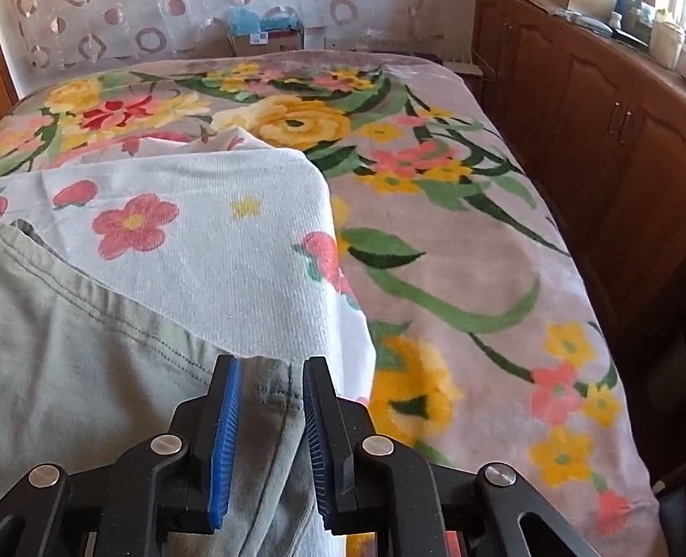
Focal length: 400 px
The distance between the lens and point (x=361, y=207) is 0.68 meters.
The camera is separated from point (x=457, y=27) by 1.71 meters.
The distance between the lens and point (x=527, y=3) is 1.21 meters.
